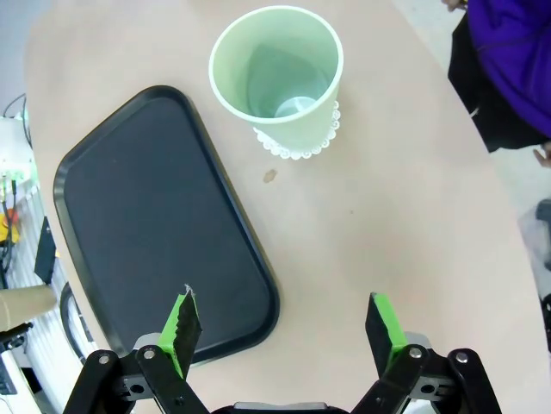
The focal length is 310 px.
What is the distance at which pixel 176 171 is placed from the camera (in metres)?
0.353

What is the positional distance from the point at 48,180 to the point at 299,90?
0.407 meters

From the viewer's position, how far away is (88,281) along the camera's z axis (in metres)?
0.380

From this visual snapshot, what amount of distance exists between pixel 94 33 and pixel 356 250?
0.519 meters

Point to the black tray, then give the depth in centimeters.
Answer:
(147, 234), 36.3 centimeters

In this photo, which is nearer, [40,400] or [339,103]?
[339,103]

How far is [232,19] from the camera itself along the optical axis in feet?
1.132

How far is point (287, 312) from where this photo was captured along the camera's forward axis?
339 mm

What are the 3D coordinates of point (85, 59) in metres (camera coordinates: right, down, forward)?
(-0.313, -0.252, 0.390)

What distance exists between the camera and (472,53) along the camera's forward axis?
0.373 m

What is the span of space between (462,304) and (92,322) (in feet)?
1.631

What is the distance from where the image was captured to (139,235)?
36.6cm

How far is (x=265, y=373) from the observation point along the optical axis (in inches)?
13.59

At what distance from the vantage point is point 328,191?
329 mm

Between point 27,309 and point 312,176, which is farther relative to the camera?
point 27,309

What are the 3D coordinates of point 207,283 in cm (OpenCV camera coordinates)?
(-8.3, 7.7, 34.8)

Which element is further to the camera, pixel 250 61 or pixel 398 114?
pixel 398 114

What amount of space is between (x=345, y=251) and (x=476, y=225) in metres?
0.152
